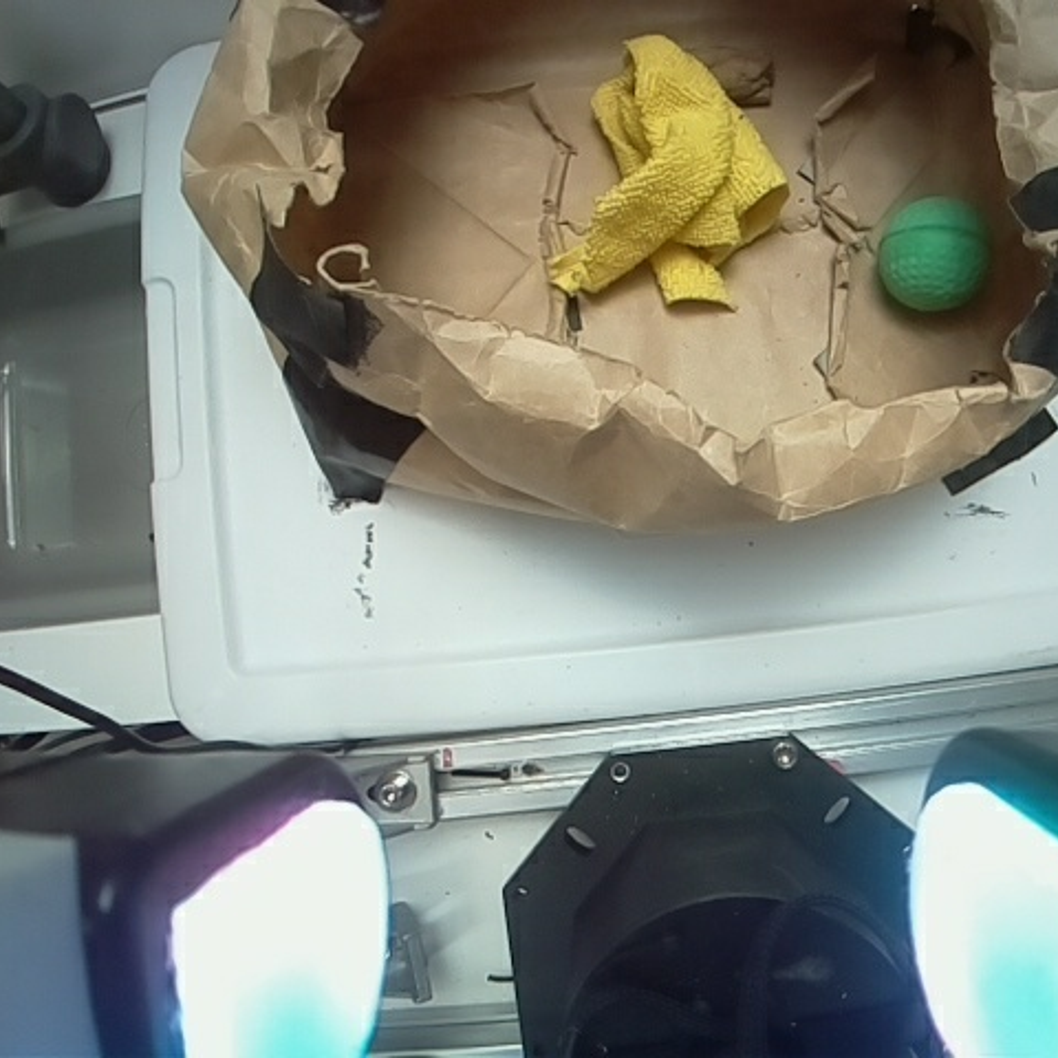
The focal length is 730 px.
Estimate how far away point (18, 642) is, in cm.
28.2
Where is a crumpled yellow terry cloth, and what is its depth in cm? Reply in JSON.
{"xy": [673, 173], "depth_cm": 23.9}
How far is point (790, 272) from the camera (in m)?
0.282
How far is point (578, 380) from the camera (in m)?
0.180
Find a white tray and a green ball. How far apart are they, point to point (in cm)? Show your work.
White tray: pixel (618, 616), depth ~ 27.5 cm
Green ball: pixel (935, 252), depth ~ 25.1 cm
Difference in the image plane ~ 17.2 cm
Depth difference = 27.5 - 25.1 = 2.4 cm
Straight-line distance = sqrt(difference in the image plane**2 + depth difference**2) = sqrt(17.2**2 + 2.4**2) = 17.4 cm
